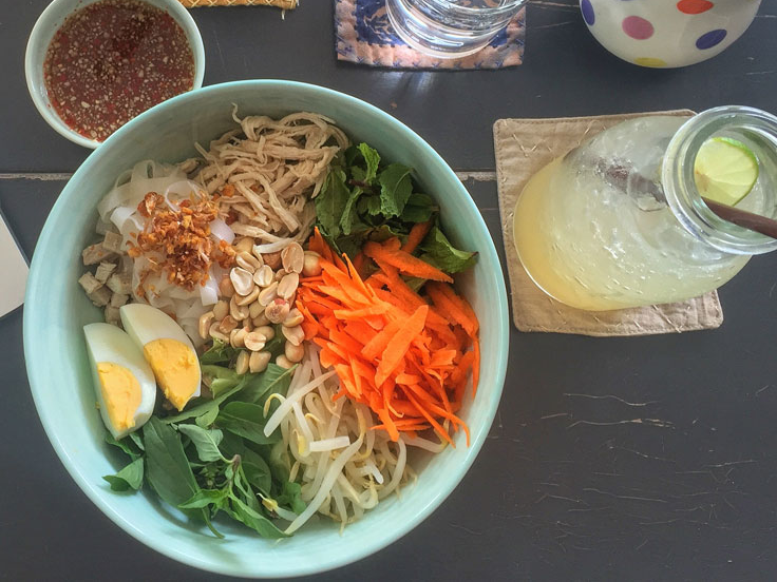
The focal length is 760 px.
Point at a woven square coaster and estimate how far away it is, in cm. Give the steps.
Location: (526, 295)
Edges: (507, 120), (629, 335)
Span in the image = √((629 - 507)² + (335 - 120)²) = 247 px
True span ≈ 11.8 cm
Depth = focal length · true span / span in the image = 760 · 11.8 / 247 = 36.3 cm
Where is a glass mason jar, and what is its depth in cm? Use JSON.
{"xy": [656, 210], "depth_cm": 27.5}
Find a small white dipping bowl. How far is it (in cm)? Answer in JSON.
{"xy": [81, 1], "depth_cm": 35.0}
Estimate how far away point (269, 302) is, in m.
0.318
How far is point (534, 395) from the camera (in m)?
0.360
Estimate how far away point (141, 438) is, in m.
0.318
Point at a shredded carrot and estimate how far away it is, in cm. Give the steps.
Location: (393, 337)
Edges: (313, 236), (469, 441)
Span in the image = √((469 - 313)² + (441 - 236)²) = 258 px
True span ≈ 10.5 cm
Depth = focal length · true span / span in the image = 760 · 10.5 / 258 = 30.9 cm
